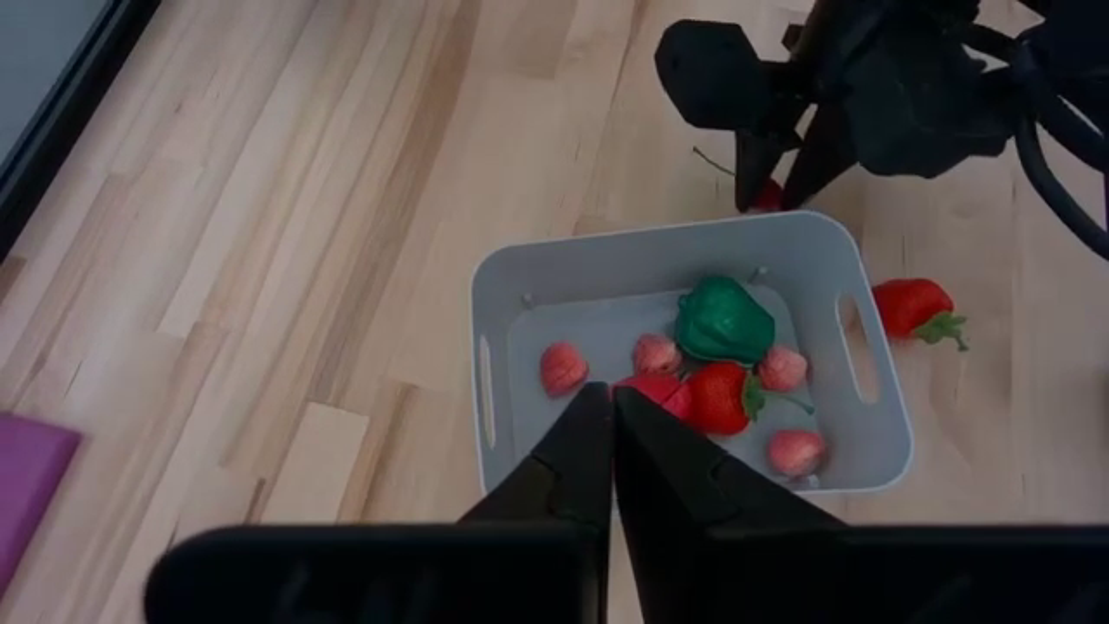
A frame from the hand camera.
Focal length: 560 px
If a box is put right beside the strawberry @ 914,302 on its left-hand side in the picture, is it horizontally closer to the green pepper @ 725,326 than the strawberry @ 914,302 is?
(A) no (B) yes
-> (B)
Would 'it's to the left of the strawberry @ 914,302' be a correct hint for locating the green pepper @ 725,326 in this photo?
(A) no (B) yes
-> (B)
